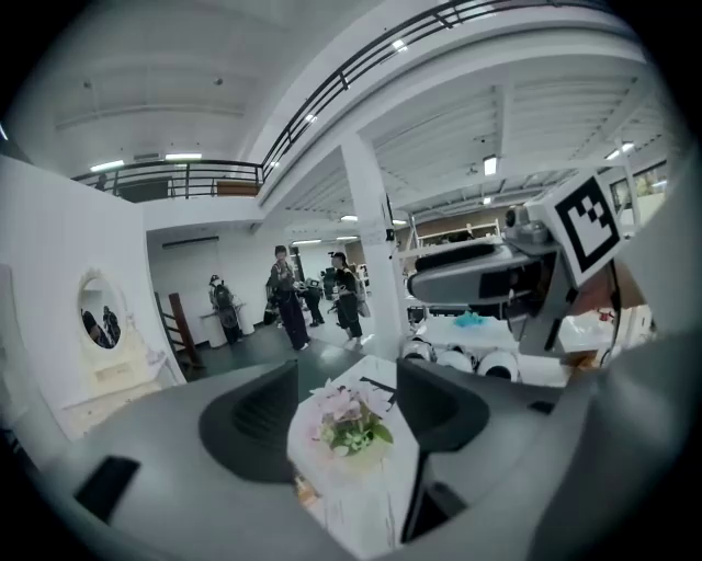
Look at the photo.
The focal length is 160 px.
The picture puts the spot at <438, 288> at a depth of 11.5 centimeters.
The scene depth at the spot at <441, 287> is 11.4 centimeters.
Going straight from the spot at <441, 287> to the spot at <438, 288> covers 0.3 centimeters.
